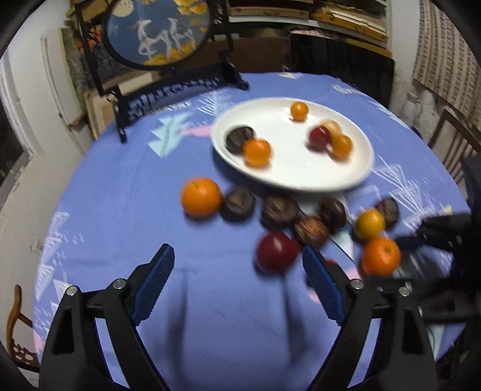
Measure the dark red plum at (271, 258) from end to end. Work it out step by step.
Physical span ≈ 3.7 cm
Edge pixels: (263, 272), (287, 236)
Span in pixels = √((287 - 263)² + (272 - 236)²) = 43 px
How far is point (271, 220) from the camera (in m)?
0.185
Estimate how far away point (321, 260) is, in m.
0.092
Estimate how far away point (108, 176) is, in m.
0.281
